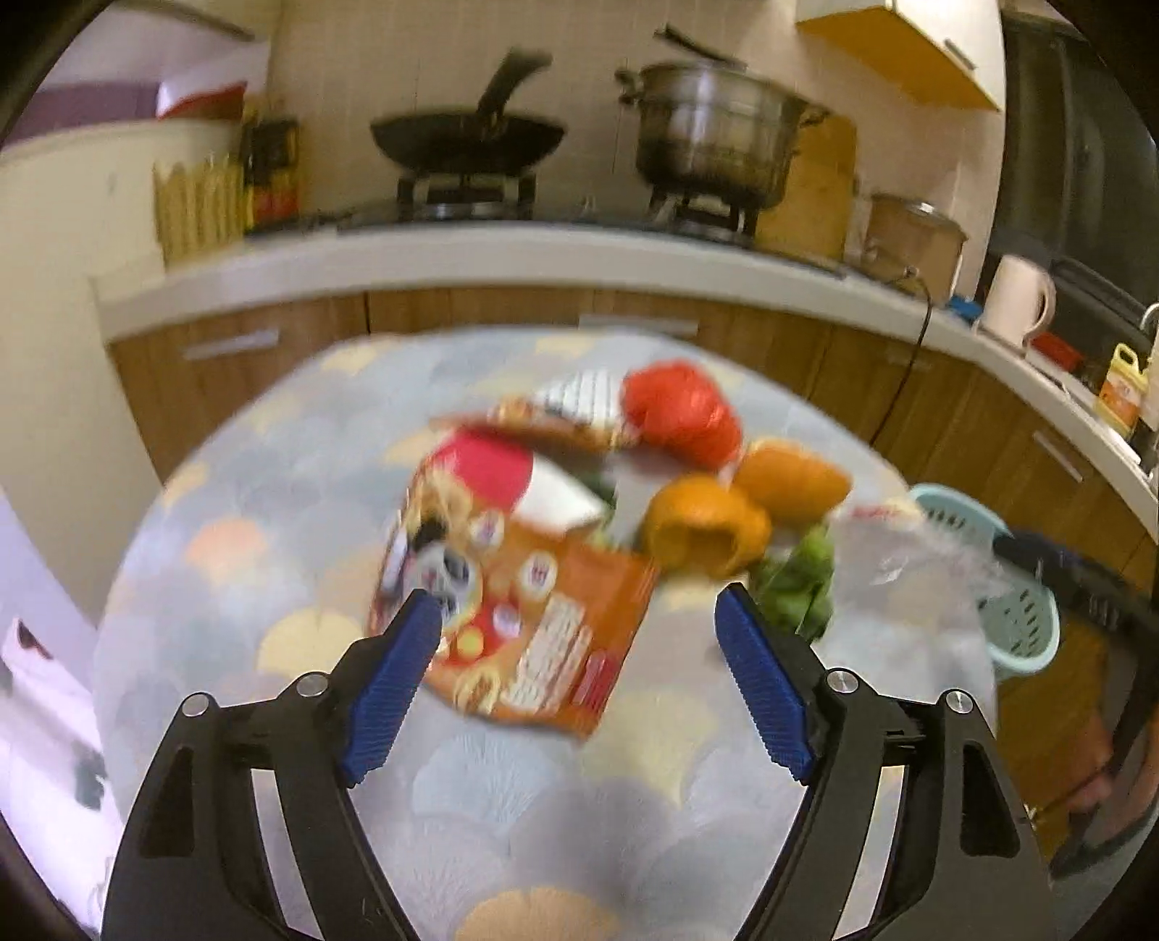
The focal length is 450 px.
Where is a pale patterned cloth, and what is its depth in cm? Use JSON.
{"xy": [653, 828], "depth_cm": 12.7}
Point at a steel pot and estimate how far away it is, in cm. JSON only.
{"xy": [718, 129], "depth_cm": 51.0}
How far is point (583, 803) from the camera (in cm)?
13.3
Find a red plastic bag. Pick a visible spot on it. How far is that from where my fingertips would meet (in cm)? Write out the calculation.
Where the fingertips would meet: at (578, 597), depth ≈ 13.1 cm
Red plastic bag: at (678, 410), depth ≈ 26.4 cm
Ahead = object depth - fingertip depth = 26.4 - 13.1 = 13.3 cm
Right of the fingertips ≈ 6.0 cm
Down from the fingertips ≈ -7.8 cm
Straight-line distance = sqrt(ahead^2 + right^2 + down^2) = sqrt(13.3^2 + 6.0^2 + (-7.8)^2) = 16.5 cm
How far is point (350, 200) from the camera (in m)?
0.724
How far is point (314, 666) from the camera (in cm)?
15.7
